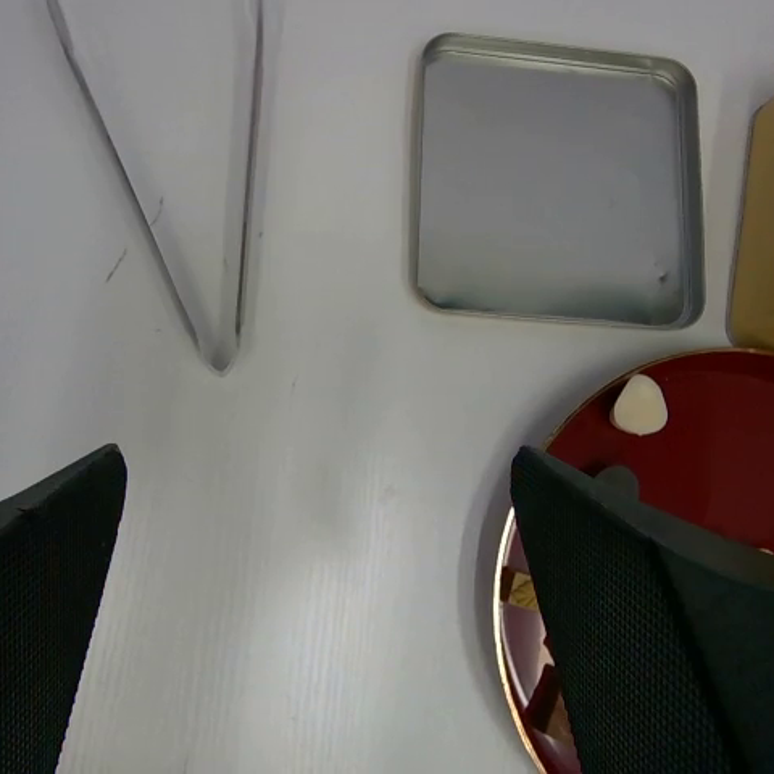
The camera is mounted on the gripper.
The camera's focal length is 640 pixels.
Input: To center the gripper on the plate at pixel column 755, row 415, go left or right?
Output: right
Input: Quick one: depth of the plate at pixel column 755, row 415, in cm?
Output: 39.3
